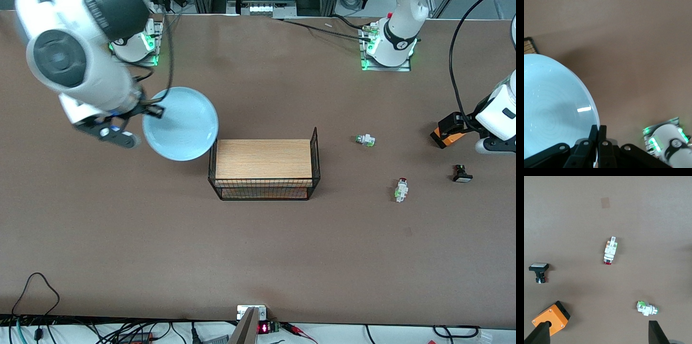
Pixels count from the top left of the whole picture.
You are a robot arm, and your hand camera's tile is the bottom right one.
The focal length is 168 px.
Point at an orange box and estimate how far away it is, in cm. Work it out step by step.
Position in the image: (551, 316)
Edge pixels: (544, 310), (559, 330)
Size in the image = sqrt((559 - 544)^2 + (330 - 310)^2) = 25 px
Physical size ≈ 7.4 cm
Depth = focal length * physical size / size in the image = 168 * 7.4 / 25 = 49.7 cm
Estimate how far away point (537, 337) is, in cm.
12.6
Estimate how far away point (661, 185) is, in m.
0.47
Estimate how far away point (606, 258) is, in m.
0.49
